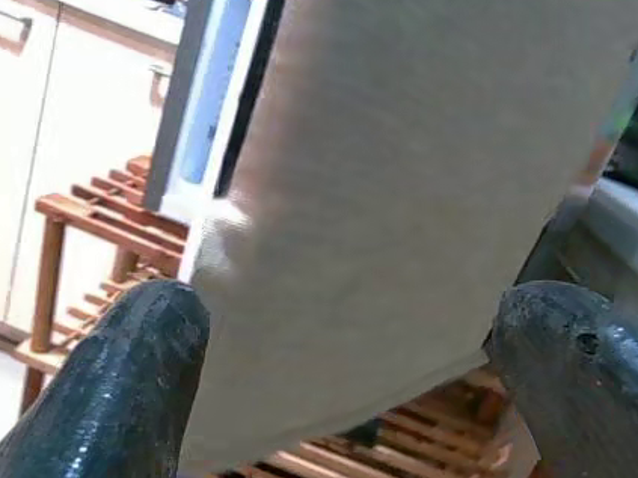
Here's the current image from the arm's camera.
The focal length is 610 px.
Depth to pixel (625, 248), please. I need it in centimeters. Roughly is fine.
67 cm
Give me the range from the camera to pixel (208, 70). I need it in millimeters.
622 mm
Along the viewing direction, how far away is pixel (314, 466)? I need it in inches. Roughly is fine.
28 in
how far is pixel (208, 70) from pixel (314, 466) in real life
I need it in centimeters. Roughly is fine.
46 cm
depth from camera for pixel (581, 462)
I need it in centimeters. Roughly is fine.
8 cm
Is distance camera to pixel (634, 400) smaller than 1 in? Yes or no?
no
